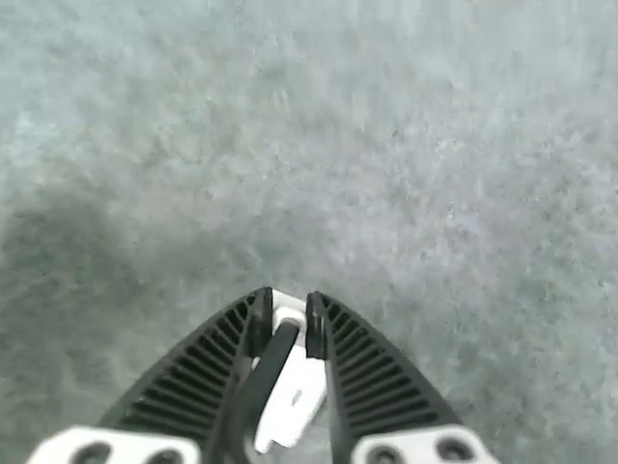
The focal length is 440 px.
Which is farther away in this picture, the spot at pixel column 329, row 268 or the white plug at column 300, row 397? spot at pixel column 329, row 268
